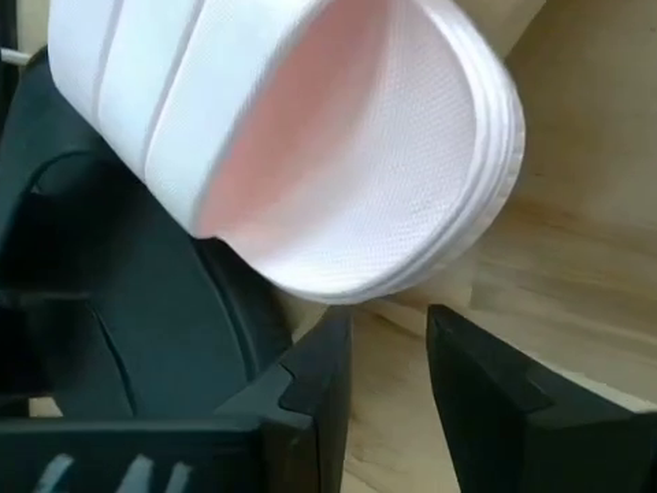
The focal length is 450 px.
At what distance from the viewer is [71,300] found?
0.22 m

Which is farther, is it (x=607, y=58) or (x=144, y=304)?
(x=144, y=304)

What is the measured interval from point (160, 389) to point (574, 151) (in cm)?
17.9

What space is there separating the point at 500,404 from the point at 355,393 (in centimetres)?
15.7

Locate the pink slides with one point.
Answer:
(344, 178)

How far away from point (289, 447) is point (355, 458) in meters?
0.20

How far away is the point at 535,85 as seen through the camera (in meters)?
0.15

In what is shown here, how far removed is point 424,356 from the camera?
0.19 m

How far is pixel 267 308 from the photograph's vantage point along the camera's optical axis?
6.41 inches

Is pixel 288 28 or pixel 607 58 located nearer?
pixel 288 28

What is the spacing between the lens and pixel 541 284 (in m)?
0.15

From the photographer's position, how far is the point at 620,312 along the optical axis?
0.454 feet

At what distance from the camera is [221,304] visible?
15.7 cm

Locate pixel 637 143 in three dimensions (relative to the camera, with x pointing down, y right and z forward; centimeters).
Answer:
(-3.2, 9.5, 13.1)

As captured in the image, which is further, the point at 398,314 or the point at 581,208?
the point at 398,314

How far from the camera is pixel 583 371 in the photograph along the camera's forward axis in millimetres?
148

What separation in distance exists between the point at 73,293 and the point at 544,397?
0.22 m

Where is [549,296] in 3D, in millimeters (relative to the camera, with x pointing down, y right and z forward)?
(18, 78, 152)
